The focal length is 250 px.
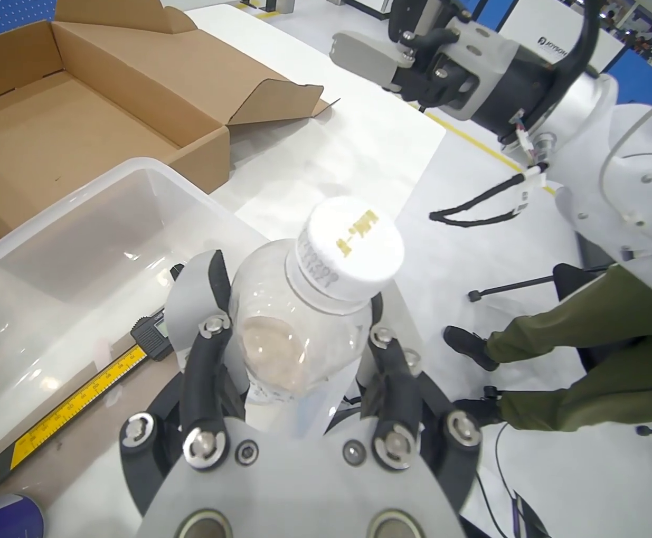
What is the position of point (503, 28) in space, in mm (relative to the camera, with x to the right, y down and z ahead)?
(2422, -3268, 3299)

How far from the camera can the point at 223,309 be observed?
0.333 ft

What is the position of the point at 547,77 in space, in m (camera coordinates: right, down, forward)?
(0.149, -0.129, 0.165)

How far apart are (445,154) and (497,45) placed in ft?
7.02

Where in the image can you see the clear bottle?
(284, 351)

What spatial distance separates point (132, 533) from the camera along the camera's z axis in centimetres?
13.8

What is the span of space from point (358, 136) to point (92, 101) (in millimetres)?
386

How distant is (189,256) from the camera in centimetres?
23.4

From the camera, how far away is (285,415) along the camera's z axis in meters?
0.20

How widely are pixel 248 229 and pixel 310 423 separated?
122mm

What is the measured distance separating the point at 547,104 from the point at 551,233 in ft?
7.88

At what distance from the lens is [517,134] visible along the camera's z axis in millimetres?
185

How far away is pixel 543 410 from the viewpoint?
0.79 metres

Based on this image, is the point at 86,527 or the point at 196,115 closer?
the point at 86,527

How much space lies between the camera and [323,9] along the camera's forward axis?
10.572 ft

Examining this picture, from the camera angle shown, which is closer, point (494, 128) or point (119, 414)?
point (119, 414)

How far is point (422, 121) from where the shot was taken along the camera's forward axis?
0.53m

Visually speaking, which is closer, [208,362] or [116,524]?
[208,362]
